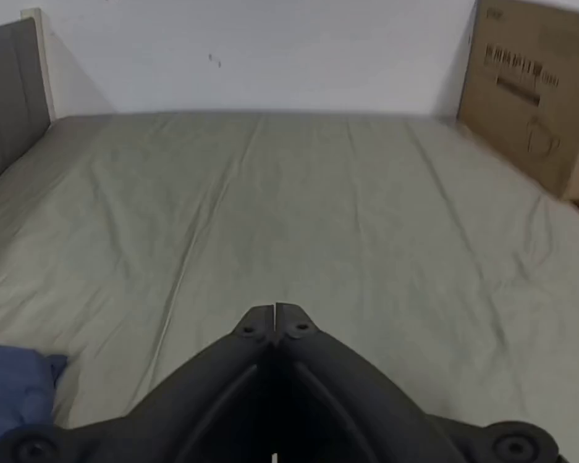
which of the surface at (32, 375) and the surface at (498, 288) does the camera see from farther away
the surface at (498, 288)
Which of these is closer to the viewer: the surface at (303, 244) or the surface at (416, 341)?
the surface at (416, 341)
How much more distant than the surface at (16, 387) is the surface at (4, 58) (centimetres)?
31.1cm
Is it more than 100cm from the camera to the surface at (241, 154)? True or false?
false
